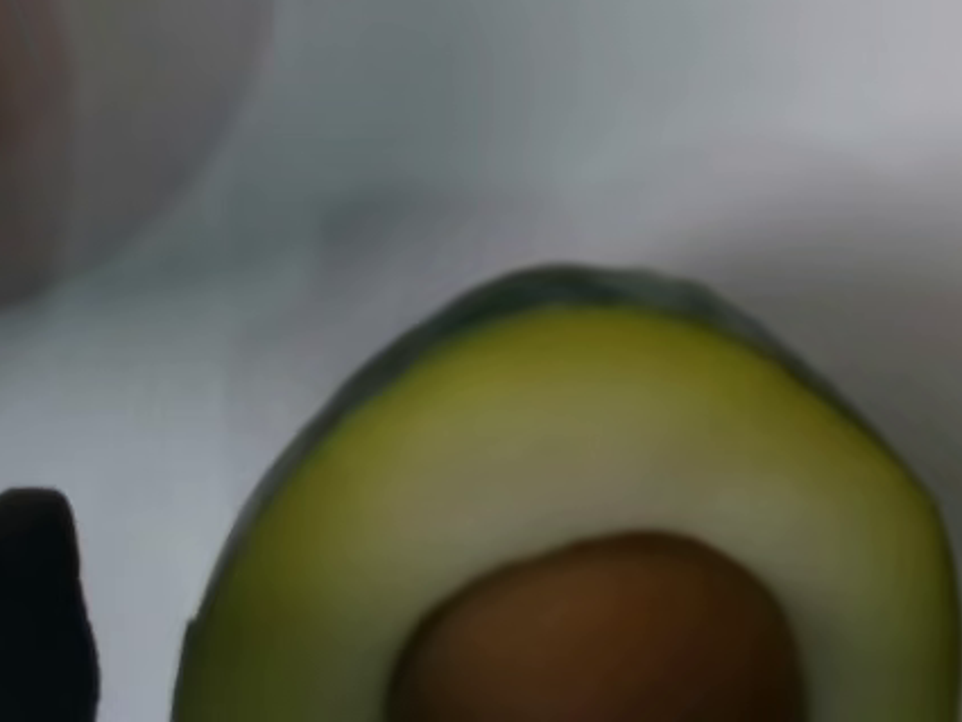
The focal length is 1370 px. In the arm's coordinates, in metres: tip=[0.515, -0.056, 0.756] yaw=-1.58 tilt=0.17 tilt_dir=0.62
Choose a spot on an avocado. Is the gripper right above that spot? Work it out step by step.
Avocado: pixel (580, 415)
Spot straight below the gripper: (597, 524)
Error right in the picture ≈ -0.001 m
Error up in the picture ≈ 0.014 m
Picture right, in the arm's axes = (cos(yaw), sin(yaw)) = (cos(-1.58), sin(-1.58)) = (-0.009, -1.000)
Picture up, in the arm's axes = (-sin(yaw), cos(yaw)) = (1.000, -0.009)
Move = error right * picture right + error up * picture up = -0.001 * (-0.009, -1.000) + 0.014 * (1.000, -0.009) = (0.014, 0.001) m
Target = tip + move = (0.515, -0.056) + (0.014, 0.001) = (0.529, -0.055) m
Length of the move = sqrt(0.014^2 + 0.001^2) = 0.014 m
Lined up (within 0.02 m)? 0.014 < 0.02, so yes
